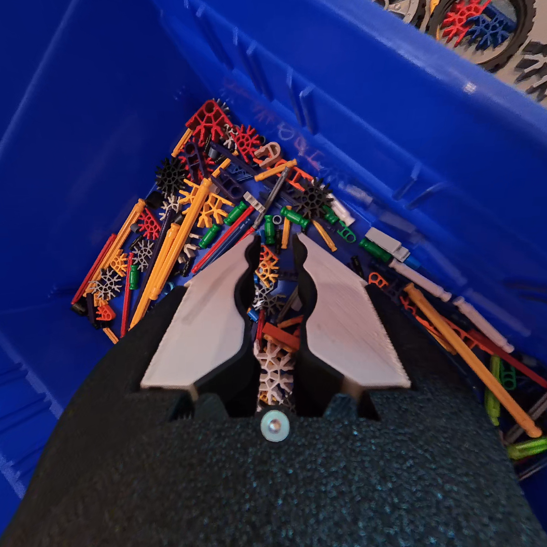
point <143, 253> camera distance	18 centimetres
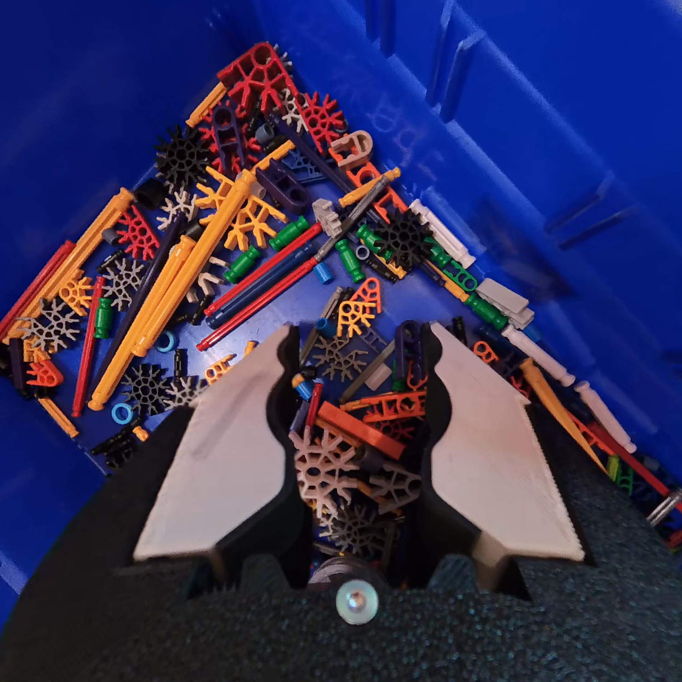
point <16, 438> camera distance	16 centimetres
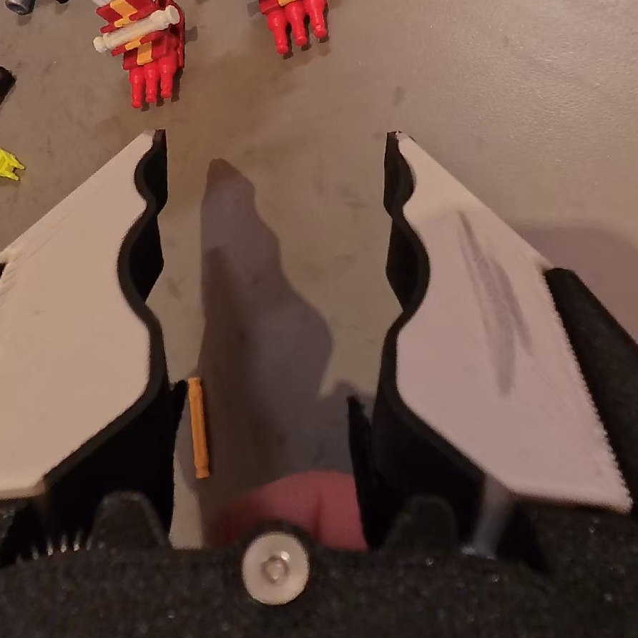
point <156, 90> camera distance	18 centimetres
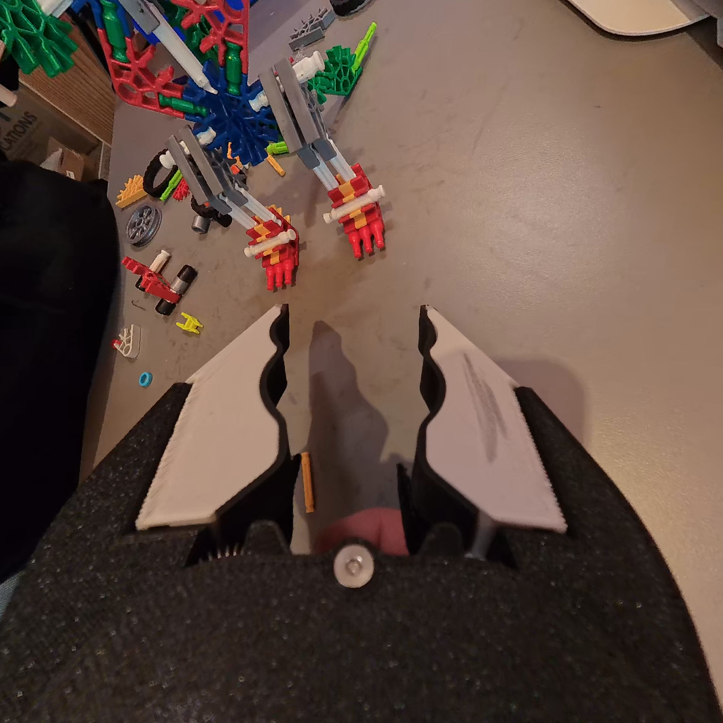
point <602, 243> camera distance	13 centimetres
